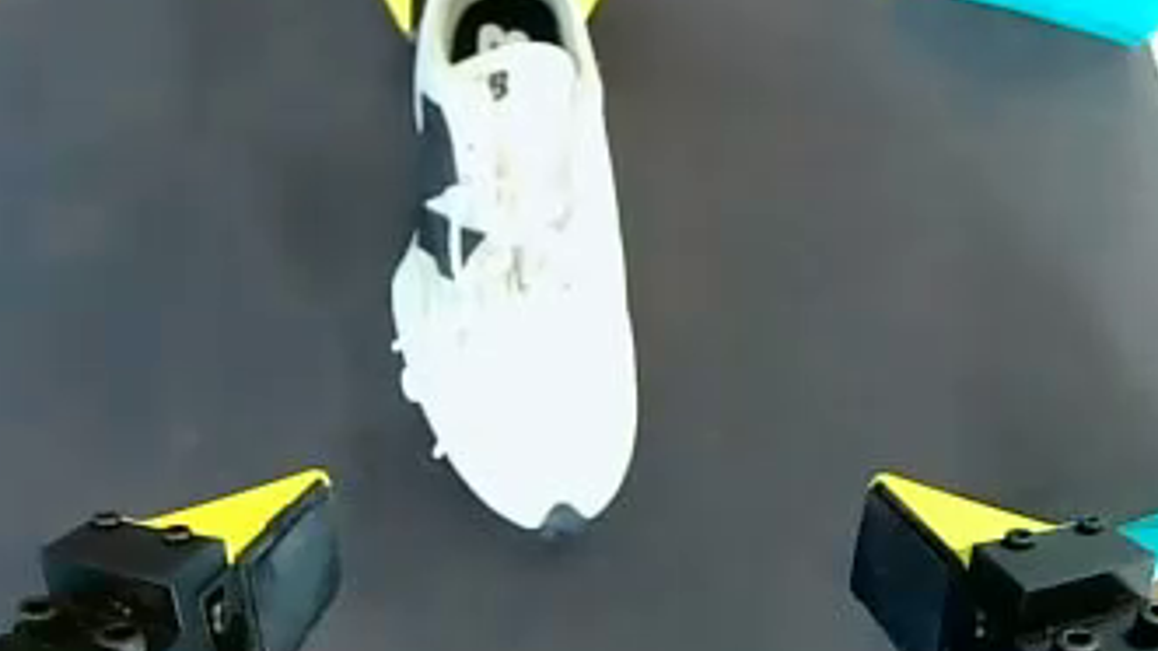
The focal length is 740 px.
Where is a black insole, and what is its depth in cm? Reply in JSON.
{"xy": [509, 8], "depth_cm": 37.6}
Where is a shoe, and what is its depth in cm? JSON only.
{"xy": [509, 302], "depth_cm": 29.6}
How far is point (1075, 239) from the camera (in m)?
0.46
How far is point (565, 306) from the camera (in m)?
0.30
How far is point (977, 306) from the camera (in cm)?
42.4
